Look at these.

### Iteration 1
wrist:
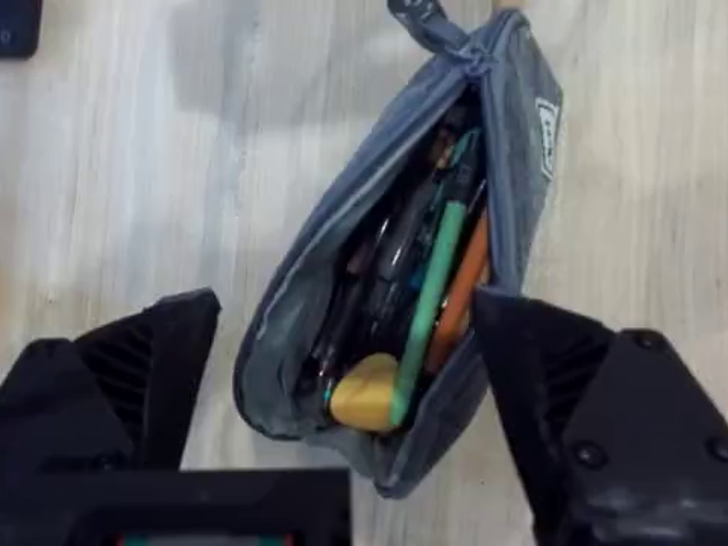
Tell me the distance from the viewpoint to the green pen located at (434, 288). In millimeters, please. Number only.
273
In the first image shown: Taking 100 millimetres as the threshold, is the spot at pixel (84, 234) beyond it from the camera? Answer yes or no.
yes
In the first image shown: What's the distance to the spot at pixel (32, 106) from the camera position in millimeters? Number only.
352

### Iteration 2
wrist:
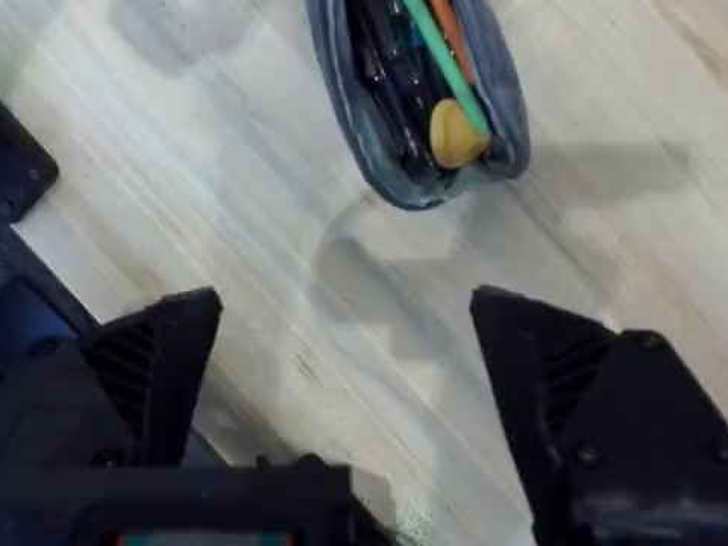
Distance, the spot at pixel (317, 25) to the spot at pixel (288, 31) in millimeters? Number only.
90
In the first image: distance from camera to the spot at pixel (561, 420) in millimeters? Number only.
152
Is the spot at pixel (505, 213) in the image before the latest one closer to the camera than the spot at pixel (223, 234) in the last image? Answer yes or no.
yes
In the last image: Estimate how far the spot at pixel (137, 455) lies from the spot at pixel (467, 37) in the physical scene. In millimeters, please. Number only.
239
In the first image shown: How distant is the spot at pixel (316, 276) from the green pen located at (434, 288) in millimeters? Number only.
61
